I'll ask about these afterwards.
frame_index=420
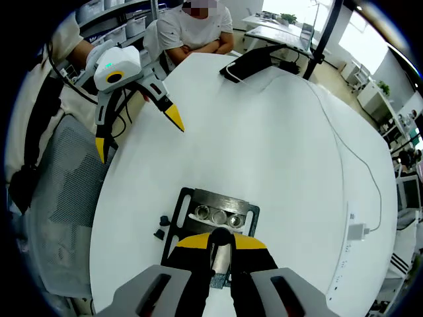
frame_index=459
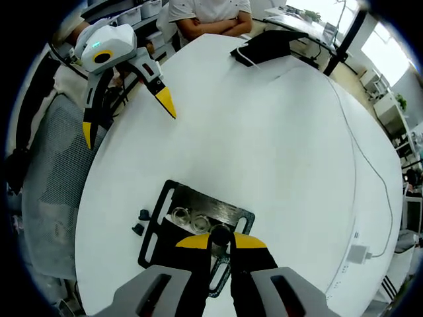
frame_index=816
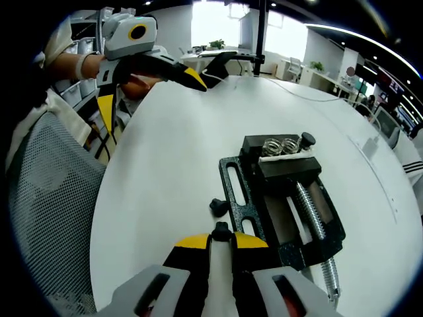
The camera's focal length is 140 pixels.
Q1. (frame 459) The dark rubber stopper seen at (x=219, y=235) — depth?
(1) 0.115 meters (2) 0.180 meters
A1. 1

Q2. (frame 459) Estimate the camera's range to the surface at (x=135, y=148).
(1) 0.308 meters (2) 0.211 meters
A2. 2

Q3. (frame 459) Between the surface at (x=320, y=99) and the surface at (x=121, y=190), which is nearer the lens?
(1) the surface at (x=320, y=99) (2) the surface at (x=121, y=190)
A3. 2

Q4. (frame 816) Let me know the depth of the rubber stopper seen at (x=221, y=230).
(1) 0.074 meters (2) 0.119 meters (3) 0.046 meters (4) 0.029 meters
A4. 2

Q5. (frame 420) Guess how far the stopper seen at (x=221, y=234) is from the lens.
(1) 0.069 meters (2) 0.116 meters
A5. 2

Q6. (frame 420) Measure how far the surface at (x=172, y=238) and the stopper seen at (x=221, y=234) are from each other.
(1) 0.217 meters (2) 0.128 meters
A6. 2

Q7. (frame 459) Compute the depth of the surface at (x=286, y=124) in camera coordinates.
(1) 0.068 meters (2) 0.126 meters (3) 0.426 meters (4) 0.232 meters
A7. 4

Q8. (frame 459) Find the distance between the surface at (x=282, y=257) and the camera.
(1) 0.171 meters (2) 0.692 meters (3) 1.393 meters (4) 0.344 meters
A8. 1

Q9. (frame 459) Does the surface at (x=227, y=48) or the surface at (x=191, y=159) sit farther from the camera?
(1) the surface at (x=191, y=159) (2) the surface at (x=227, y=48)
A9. 2

